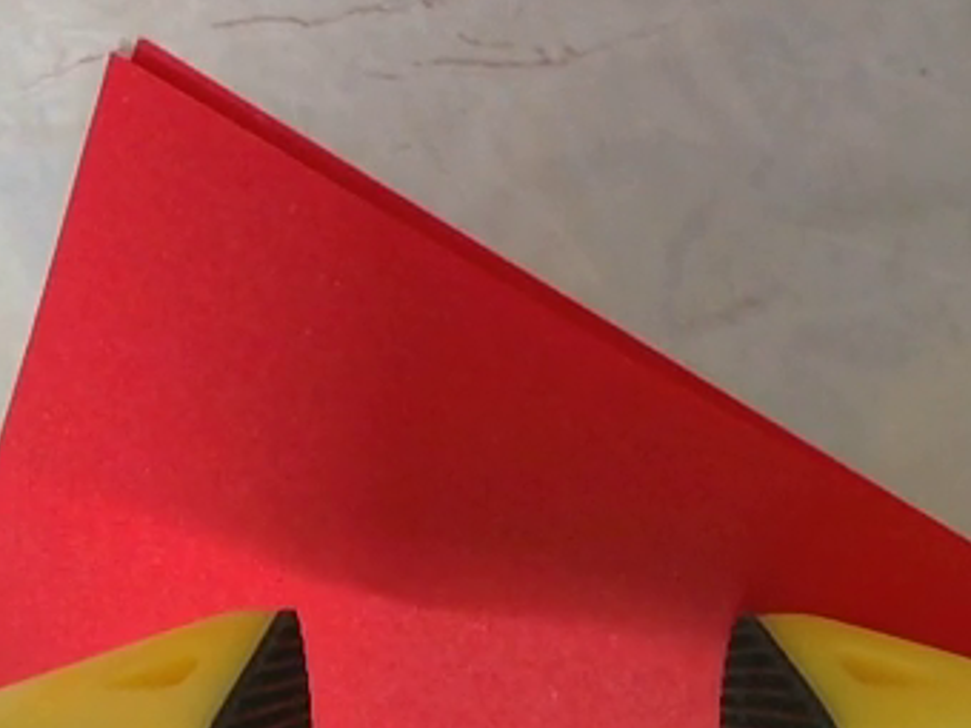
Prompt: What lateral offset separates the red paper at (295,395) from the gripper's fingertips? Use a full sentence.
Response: In the left-right direction, the red paper at (295,395) is displaced from the claw by 19 mm to the left.

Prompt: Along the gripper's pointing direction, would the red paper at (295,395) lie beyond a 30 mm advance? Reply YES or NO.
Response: NO

